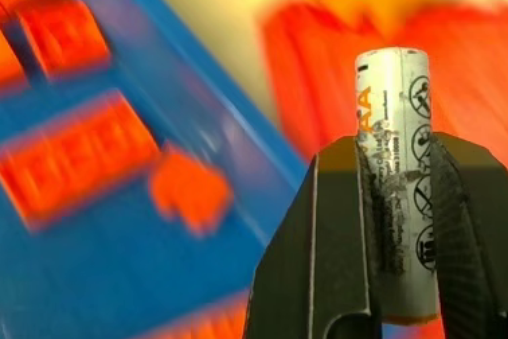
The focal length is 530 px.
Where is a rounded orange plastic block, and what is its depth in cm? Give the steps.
Pixel: (65, 35)
Endpoints: (33, 50), (96, 25)
Span in the image = √((96 - 33)² + (50 - 25)²) = 68 px
True span ≈ 3.0 cm
Distance from the camera = focal length · true span / span in the image = 530 · 3.0 / 68 = 23.4 cm
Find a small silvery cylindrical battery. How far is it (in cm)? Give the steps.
Pixel: (393, 76)
Endpoints: (391, 47), (400, 322)
Span in the image = √((400 - 391)² + (322 - 47)²) = 275 px
True span ≈ 4.6 cm
Distance from the camera = focal length · true span / span in the image = 530 · 4.6 / 275 = 8.9 cm
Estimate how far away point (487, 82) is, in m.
0.323
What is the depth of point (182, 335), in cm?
19.8
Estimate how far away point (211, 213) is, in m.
0.230
